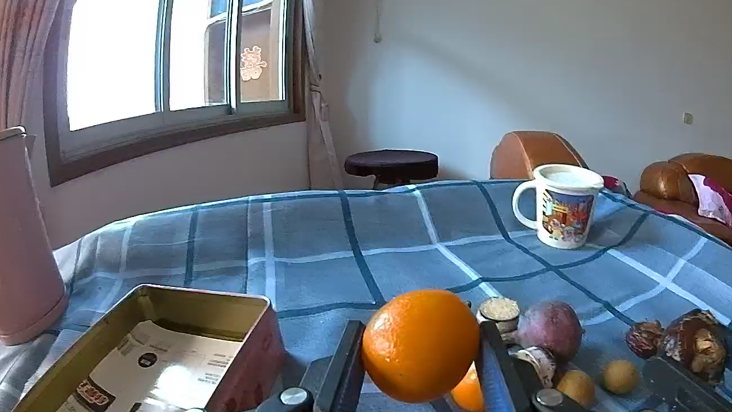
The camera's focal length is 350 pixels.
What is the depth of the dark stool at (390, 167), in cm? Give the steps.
Real span: about 58.4 cm
Opposite edges: (346, 172), (437, 163)
Span in the image = sqrt((437 - 346)^2 + (172 - 163)^2) = 91 px
Depth = focal length * real span / span in the image = 350 * 58.4 / 91 = 224.6 cm
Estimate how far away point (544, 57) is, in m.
2.166
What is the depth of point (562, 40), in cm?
208.3
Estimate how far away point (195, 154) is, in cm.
131.7
